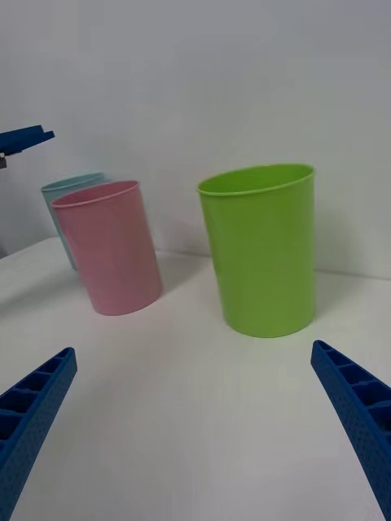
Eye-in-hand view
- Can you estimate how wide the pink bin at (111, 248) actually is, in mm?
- ~140 millimetres
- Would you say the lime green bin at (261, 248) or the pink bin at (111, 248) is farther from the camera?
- The pink bin
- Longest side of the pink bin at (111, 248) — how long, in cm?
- ~26.2 centimetres
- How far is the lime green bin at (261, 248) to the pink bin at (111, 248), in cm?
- ~26.5 centimetres
